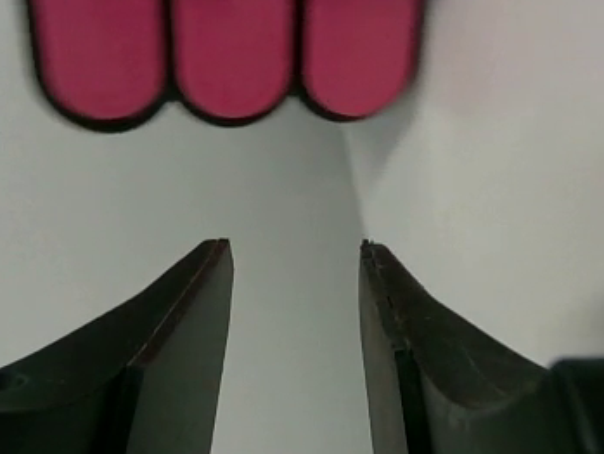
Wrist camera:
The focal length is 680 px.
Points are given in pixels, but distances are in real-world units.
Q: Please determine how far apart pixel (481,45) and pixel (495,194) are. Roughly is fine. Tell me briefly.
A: Somewhere around 6 centimetres.
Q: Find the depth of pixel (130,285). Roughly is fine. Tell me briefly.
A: Somewhere near 51 centimetres.
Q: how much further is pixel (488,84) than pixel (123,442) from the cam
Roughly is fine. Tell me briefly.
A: My estimate is 19 centimetres.
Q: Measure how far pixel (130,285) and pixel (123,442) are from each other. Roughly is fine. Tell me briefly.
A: Straight line: 45 centimetres.
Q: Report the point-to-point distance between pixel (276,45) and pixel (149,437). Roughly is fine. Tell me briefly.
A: Estimated: 25 centimetres.
